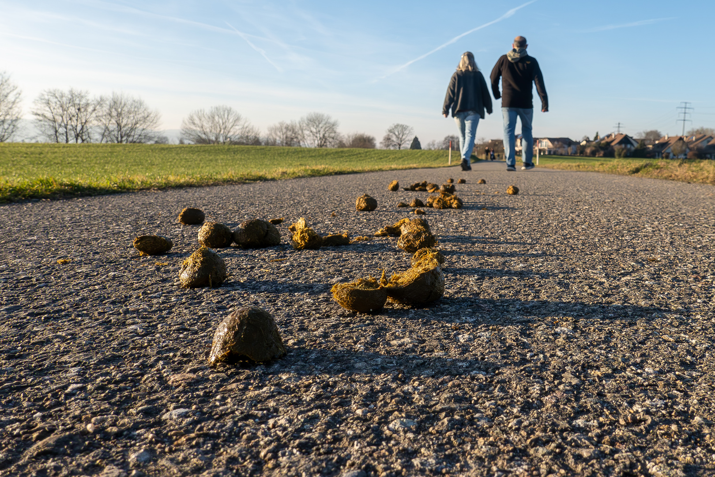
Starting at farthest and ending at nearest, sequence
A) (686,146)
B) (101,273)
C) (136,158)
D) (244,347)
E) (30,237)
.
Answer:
(686,146)
(136,158)
(30,237)
(101,273)
(244,347)

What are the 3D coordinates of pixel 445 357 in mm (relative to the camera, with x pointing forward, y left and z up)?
(1601, -326, -440)

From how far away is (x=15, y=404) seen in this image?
1.29 metres

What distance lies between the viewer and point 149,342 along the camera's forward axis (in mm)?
1723

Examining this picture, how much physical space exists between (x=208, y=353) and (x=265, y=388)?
0.37 metres

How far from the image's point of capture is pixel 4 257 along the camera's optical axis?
3.04 metres

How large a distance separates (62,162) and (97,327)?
26890 mm

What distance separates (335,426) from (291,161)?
107ft

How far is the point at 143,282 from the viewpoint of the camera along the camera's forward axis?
98.9 inches

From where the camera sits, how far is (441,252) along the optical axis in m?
3.24

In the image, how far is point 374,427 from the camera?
1197mm

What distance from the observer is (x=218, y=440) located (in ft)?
3.75

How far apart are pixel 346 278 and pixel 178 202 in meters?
4.43

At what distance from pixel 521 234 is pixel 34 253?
394 centimetres

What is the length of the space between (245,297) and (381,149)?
170ft

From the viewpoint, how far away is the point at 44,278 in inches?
101

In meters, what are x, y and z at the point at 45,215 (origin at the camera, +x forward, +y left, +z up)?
(4.92, 3.56, 0.26)

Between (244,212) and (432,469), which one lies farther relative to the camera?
(244,212)

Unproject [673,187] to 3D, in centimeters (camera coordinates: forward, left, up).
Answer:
(866, -636, 103)

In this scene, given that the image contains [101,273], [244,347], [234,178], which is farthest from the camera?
[234,178]

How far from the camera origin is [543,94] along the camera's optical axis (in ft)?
35.3

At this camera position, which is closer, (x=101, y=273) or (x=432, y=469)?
(x=432, y=469)

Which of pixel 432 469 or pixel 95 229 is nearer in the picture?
pixel 432 469
